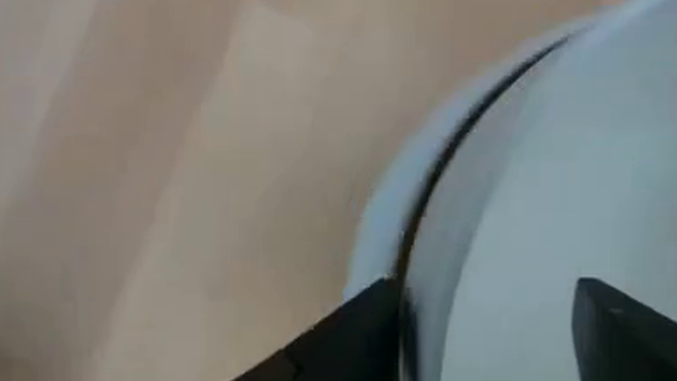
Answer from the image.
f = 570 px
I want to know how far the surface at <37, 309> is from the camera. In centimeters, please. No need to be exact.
Close to 24 cm.
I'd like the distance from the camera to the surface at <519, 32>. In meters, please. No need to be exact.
The surface at <519, 32> sits about 0.26 m away.
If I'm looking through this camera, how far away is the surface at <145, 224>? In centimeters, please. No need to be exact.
The camera is 25 cm from the surface at <145, 224>.
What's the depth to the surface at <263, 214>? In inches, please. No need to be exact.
About 10 in from the camera.
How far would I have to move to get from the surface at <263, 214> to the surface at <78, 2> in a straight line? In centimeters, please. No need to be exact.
~11 cm
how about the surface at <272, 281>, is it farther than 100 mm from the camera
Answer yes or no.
Yes
